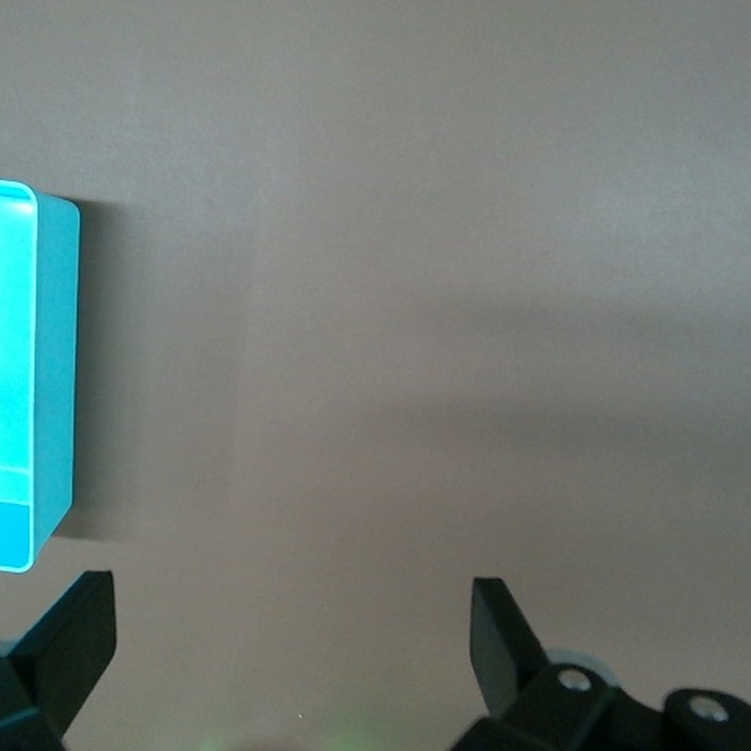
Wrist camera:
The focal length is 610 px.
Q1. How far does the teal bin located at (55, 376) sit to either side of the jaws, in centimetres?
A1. left: 23.0

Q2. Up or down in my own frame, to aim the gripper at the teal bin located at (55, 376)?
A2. up

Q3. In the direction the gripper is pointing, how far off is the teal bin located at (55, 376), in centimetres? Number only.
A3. 36.3

